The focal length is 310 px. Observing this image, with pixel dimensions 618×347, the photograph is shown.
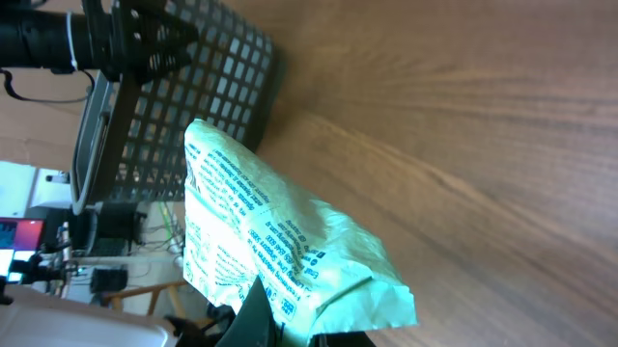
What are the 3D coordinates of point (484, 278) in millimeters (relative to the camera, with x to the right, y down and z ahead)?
(174, 104, 305)

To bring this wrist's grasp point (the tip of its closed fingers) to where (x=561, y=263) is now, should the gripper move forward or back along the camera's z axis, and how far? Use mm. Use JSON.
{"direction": "forward", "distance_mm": 169}

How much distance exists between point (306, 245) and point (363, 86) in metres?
0.42

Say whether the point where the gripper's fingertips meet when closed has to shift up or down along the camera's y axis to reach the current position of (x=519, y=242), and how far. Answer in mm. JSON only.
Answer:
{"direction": "down", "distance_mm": 31}

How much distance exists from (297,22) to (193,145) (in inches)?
22.91

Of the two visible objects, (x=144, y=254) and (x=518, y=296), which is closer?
(x=518, y=296)

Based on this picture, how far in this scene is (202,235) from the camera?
0.12m

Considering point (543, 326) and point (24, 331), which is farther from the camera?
point (24, 331)

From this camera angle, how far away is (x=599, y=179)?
25.6 cm

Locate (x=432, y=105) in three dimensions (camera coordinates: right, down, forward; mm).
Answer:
(152, -81, 378)

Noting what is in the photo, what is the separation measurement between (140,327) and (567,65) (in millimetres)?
554

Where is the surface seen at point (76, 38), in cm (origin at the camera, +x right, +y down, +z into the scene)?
(-23.0, -13.5, 31.1)

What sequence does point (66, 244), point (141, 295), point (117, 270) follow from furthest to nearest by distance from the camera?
point (117, 270) > point (141, 295) > point (66, 244)

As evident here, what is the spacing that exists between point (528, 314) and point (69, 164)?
904mm

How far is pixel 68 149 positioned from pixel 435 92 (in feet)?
2.63

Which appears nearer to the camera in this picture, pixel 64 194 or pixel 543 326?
pixel 543 326

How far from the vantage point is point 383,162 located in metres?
0.42

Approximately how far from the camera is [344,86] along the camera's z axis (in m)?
0.50

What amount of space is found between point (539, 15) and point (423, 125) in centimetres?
15.2

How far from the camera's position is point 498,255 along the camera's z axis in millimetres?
299

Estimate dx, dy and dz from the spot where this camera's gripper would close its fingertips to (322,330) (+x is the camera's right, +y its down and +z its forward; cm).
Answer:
(0.3, -0.3, -3.2)

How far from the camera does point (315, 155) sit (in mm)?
516

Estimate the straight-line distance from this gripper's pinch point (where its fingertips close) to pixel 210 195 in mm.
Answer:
44

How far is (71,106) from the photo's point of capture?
729mm

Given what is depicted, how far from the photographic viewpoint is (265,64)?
586mm

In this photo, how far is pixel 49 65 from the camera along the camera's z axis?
1.043 ft

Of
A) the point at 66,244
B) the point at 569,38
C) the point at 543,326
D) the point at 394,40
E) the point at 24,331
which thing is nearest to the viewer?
the point at 543,326
